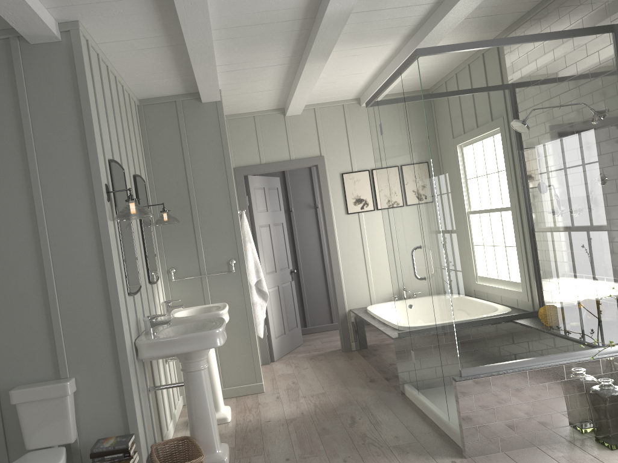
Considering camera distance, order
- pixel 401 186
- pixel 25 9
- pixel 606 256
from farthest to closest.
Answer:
pixel 401 186 → pixel 606 256 → pixel 25 9

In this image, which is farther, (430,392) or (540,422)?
(430,392)

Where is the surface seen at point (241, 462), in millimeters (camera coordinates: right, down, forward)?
(-433, 1486, 3393)

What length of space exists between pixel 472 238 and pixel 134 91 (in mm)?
2995

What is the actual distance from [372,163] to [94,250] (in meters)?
3.73

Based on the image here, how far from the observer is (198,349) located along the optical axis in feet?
10.5

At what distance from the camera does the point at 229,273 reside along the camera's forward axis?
481cm

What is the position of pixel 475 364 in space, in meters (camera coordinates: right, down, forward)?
(0.96, 0.77, 3.16)

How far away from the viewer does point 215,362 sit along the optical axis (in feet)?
13.9

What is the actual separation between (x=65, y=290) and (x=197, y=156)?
84.1 inches

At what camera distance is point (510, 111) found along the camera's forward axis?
320cm

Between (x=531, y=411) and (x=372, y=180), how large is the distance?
3351 millimetres

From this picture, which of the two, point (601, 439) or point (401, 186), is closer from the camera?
point (601, 439)

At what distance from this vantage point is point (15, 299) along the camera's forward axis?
2.91 meters

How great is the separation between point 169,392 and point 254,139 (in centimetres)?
291

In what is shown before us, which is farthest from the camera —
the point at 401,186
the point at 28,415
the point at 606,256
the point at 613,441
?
the point at 401,186

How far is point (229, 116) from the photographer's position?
5825 millimetres

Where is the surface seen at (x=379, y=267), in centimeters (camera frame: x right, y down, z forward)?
(78, 40, 604)

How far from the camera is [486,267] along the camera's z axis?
3.17 meters

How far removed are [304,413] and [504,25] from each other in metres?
3.41

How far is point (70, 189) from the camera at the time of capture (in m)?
2.95

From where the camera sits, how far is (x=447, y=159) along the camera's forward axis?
3.15 metres

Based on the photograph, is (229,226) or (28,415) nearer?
(28,415)
